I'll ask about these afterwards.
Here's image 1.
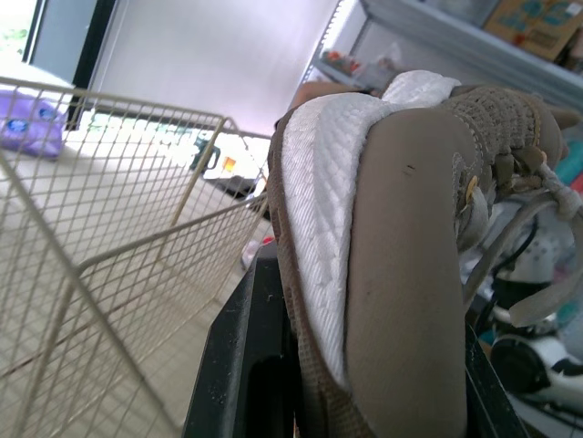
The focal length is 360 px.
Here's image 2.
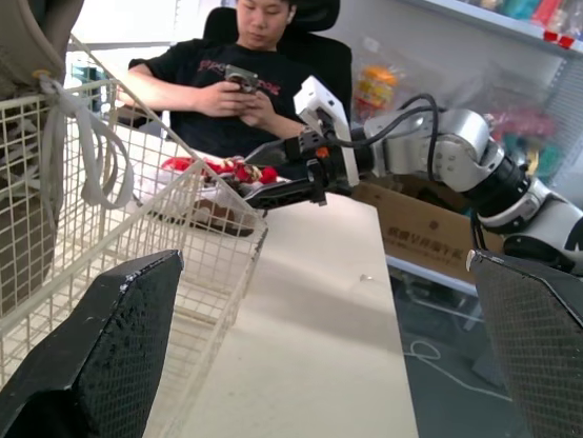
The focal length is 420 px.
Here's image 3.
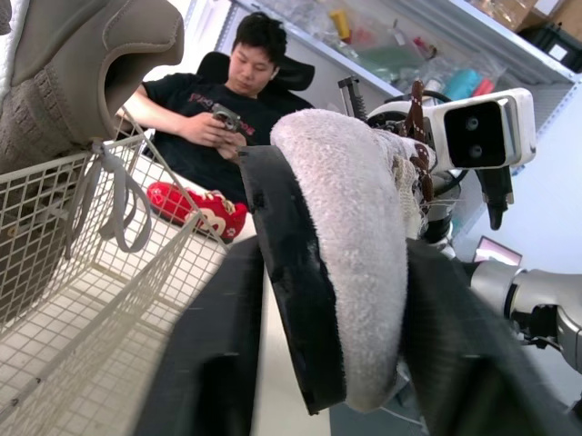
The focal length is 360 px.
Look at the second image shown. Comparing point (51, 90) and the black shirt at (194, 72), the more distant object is the black shirt at (194, 72).
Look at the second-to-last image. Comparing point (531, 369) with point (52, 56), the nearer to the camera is point (531, 369).
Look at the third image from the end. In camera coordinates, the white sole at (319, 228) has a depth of 0.063 m.
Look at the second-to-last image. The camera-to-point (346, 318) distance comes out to 0.450 m.
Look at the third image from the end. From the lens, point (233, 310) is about 0.068 m away.
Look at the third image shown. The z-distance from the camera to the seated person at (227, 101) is 1.195 m.
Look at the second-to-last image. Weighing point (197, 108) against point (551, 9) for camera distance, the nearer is point (197, 108).
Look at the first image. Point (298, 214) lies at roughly 0.065 m from the camera.
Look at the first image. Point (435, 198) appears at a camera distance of 0.066 m.
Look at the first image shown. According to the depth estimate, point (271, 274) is 0.072 m from the camera.
